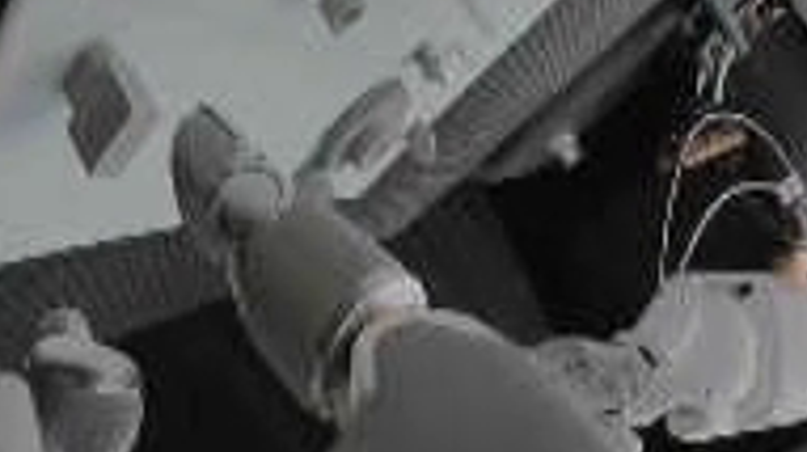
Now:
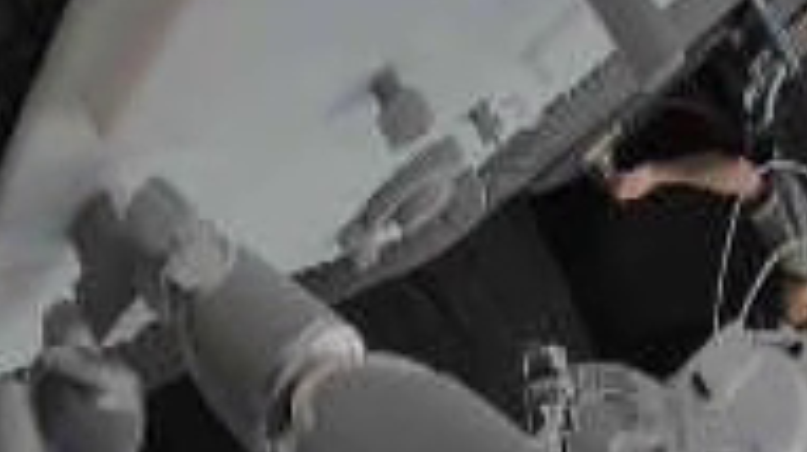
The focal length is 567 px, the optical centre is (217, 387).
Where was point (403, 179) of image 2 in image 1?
[353, 115]
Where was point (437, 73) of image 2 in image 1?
out of view
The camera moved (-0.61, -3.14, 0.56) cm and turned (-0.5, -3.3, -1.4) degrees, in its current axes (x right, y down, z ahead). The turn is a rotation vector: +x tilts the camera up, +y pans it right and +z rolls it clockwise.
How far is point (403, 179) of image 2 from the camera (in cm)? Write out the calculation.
In image 1: (353, 115)
Lens distortion: too large to triangulate
Depth by eye: about 26.3 cm
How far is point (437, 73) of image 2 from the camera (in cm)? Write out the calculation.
In image 1: out of view, so can't triangulate
Depth by eye: about 14.9 cm
